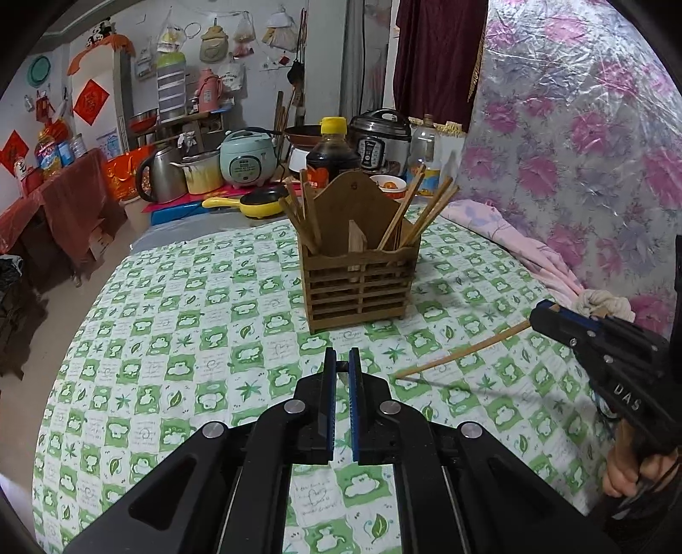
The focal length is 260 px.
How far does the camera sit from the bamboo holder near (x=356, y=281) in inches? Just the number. 12.8
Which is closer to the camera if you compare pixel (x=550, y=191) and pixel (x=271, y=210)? pixel (x=550, y=191)
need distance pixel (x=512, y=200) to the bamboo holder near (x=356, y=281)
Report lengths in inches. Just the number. 21.9
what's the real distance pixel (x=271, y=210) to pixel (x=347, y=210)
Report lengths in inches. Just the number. 16.1
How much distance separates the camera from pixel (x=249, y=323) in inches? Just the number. 14.2
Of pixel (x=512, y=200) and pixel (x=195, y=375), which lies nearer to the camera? pixel (x=195, y=375)
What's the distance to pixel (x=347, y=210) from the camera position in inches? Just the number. 12.7
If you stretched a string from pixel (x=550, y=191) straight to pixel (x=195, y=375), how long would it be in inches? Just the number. 30.5
